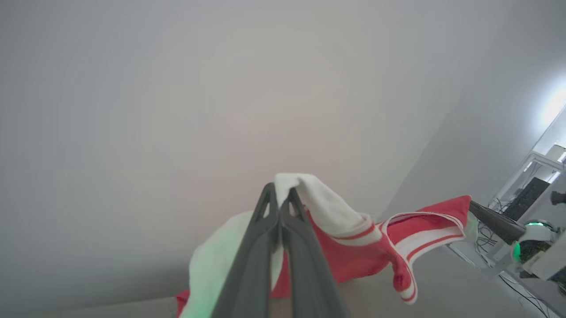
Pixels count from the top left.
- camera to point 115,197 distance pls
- ~324mm.
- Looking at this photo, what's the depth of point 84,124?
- ~269mm.
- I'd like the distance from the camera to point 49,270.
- ~334mm.
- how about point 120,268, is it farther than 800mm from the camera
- No.
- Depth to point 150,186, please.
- ~335mm.
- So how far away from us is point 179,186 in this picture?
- ~352mm.
